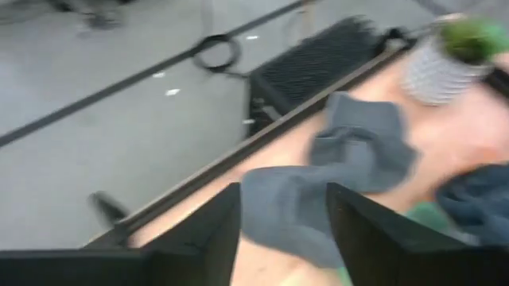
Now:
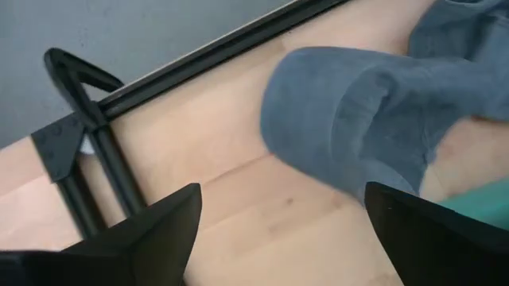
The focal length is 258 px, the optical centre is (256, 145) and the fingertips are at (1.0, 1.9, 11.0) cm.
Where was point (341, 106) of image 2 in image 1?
[277, 198]
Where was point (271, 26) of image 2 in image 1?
[228, 162]
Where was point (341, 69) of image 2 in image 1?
[274, 178]
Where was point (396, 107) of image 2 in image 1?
[308, 193]
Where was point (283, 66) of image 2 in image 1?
[240, 182]
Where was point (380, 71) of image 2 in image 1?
[295, 175]
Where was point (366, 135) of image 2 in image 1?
[295, 211]
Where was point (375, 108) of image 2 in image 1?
[295, 194]
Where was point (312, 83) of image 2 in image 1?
[260, 188]
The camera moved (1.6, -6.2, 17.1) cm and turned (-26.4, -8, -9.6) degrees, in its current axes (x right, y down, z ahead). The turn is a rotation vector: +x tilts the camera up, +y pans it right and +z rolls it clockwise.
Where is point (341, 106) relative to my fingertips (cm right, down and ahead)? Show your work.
Match in image 1: (277, 198)
Lens distortion: small
With the camera's turn undone = (277, 198) rotated by (26.4, 8, 9.6) degrees = (316, 83)
Shift in x = 316 − 341 = -25 px
Pixels from centre = 316 − 256 = 60 px
Depth = (focal length × move right − pixels from centre × move ahead) ÷ shift = (258 × 1.6 − 60 × 17.1) ÷ (-25) = (412.8 − 1026) ÷ (-25) = -613.2 ÷ (-25) = 24.5 cm
Right of the camera = (x − centre x) × depth ÷ focal length = (341 − 256) × 24.5 ÷ 258 = 8.1 cm
Down from the camera = (y − centre y) × depth ÷ focal length = (106 − 145) × 24.5 ÷ 258 = -3.7 cm
From the fingertips = (right, down, depth) − fingertips = (8.1, -3.7, 24.5) − (1.0, 1.9, 11.0) = (7.1, -5.6, 13.5) cm
Between the fingers? no
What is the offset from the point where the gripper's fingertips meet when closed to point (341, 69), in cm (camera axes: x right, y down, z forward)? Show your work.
Match in image 1: (274, 178)
Lens distortion: small
With the camera's turn undone = (274, 178) rotated by (26.4, 8, 9.6) degrees = (317, 62)
Shift in x = 317 − 341 = -24 px
Pixels from centre = 317 − 256 = 61 px
Depth = (focal length × move right − pixels from centre × move ahead) ÷ shift = (258 × 1.6 − 61 × 17.1) ÷ (-24) = (412.8 − 1043.1) ÷ (-24) = -630.3 ÷ (-24) = 26.3 cm
Right of the camera = (x − centre x) × depth ÷ focal length = (341 − 256) × 26.3 ÷ 258 = 8.7 cm
Down from the camera = (y − centre y) × depth ÷ focal length = (69 − 145) × 26.3 ÷ 258 = -7.7 cm
From the fingertips = (right, down, depth) − fingertips = (8.7, -7.7, 26.3) − (1.0, 1.9, 11.0) = (7.7, -9.6, 15.3) cm
Between the fingers? no
